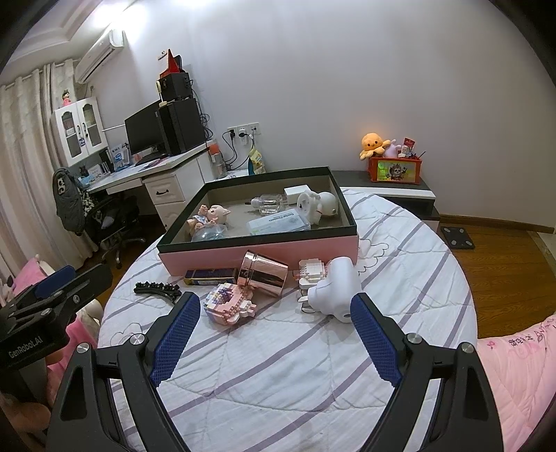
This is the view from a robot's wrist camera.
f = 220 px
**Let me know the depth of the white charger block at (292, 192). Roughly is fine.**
Approximately 418mm

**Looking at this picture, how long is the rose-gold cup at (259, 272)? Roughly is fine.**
Approximately 52mm

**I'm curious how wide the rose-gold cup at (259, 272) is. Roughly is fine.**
Approximately 37mm

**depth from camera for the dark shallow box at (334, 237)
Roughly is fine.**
Approximately 250mm

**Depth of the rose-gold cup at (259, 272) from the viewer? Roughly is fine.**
Approximately 236mm

